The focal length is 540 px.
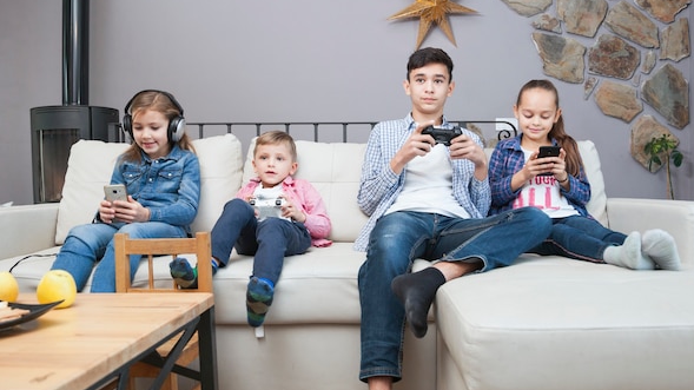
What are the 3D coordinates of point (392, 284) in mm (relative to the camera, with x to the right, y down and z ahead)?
(108, 210, 1262)

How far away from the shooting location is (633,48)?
10.5 feet

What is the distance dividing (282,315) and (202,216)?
0.67m

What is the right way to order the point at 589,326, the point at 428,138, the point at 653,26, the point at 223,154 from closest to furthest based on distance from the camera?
the point at 589,326 < the point at 428,138 < the point at 223,154 < the point at 653,26

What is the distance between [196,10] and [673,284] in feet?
10.0

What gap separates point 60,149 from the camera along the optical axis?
284cm

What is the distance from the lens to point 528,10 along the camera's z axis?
3210 millimetres

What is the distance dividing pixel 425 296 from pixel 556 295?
0.27 m

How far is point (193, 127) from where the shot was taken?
3485mm

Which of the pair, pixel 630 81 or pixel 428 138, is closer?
pixel 428 138

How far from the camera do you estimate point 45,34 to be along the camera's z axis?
3470 millimetres

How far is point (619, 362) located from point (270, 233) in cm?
97

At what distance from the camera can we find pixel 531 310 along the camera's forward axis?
102cm

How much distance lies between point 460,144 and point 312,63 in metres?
1.90

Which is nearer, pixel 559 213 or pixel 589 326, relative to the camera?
pixel 589 326

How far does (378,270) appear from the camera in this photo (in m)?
1.36

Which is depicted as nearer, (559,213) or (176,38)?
(559,213)

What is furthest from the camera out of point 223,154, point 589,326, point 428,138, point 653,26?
point 653,26

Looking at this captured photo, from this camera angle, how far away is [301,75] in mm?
3323

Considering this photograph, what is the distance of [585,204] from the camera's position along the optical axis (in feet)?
6.24

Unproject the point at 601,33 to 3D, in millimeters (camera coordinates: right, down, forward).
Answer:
(1517, -962, 3209)

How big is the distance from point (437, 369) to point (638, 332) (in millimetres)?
615

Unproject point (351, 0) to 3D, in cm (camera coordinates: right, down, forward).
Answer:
(3, -119, 328)
